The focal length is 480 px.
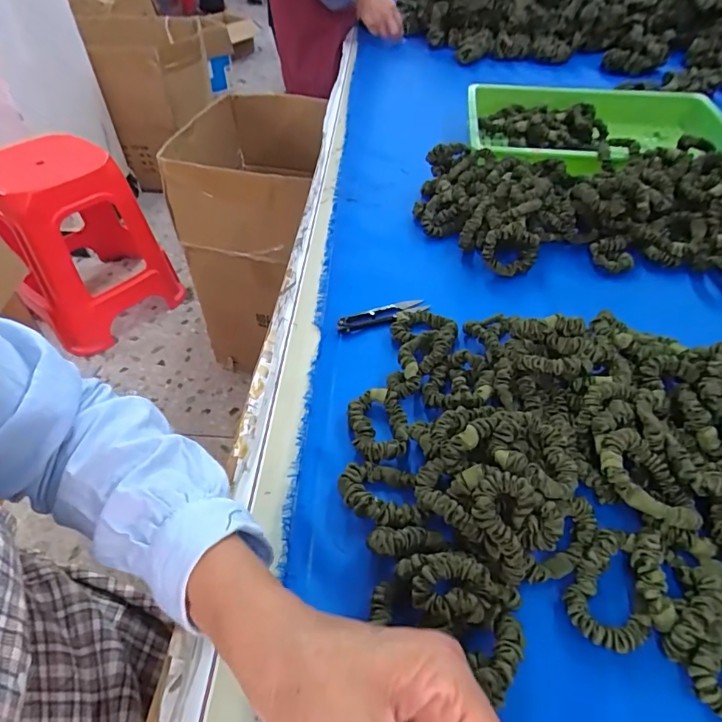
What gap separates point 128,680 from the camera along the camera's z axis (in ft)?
1.094

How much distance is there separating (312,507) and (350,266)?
30.0cm

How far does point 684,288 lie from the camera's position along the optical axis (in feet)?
1.797

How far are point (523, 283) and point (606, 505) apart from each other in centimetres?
28.2

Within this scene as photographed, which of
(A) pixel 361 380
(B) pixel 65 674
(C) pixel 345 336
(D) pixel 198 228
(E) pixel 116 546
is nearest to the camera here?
(E) pixel 116 546

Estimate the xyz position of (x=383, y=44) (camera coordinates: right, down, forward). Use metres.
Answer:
(0.053, -0.736, 1.118)

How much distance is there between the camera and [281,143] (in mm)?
1233

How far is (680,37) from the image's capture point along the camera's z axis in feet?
3.698

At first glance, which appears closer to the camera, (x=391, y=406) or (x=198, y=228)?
(x=391, y=406)

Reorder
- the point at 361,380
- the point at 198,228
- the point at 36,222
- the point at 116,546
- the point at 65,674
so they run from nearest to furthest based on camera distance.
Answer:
the point at 116,546 < the point at 65,674 < the point at 361,380 < the point at 198,228 < the point at 36,222

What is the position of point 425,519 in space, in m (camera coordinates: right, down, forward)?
(0.045, 0.111, 0.337)

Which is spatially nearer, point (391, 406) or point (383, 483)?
point (383, 483)

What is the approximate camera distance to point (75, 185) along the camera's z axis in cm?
123.0

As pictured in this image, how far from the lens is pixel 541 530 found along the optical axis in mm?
309

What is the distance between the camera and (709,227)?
0.551 m

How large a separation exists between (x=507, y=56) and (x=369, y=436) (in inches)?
43.94

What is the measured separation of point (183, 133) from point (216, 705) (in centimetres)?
107.0

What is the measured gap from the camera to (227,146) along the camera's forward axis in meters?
1.283

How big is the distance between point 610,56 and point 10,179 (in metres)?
1.424

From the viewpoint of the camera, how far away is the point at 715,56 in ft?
3.273

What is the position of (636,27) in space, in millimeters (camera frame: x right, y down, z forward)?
(626, -758, 1093)

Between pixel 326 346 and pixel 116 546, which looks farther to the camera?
pixel 326 346

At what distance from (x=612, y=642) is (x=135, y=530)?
0.287 metres
